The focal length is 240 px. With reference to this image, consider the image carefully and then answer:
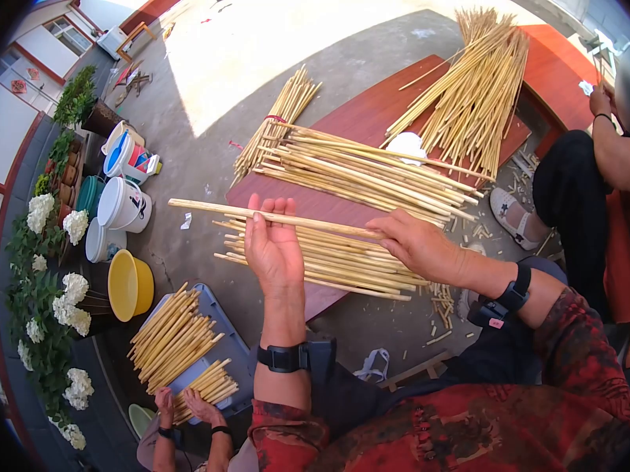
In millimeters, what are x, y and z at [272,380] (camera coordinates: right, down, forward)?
(-58, 190, 274)

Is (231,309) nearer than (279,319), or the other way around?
(279,319)

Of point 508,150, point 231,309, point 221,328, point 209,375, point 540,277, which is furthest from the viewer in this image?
point 231,309

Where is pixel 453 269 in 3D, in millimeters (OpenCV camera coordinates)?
(166, 41, 257)

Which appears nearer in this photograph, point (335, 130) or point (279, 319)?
point (279, 319)

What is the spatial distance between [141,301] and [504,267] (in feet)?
4.126

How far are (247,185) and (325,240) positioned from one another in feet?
1.018

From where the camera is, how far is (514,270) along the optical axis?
0.231 m

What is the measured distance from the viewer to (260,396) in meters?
0.271

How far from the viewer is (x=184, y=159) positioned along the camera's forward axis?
1.106 m

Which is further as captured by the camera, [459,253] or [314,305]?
[314,305]

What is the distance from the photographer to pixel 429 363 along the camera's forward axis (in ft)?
1.950

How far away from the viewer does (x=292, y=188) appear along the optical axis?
0.646 meters

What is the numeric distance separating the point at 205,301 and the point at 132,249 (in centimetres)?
70.7

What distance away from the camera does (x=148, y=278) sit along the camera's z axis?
96.4 centimetres

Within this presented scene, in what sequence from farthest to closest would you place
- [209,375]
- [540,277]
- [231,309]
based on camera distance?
[231,309]
[209,375]
[540,277]

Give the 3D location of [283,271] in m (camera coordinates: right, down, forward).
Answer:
(-0.040, 0.044, 0.299)

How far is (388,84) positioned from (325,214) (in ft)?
1.541

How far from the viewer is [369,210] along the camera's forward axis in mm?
573

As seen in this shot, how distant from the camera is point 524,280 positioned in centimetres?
21.4

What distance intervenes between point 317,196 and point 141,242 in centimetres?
110.3

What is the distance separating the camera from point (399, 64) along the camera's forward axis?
2.753 feet

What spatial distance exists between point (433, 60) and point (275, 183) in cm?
70.2
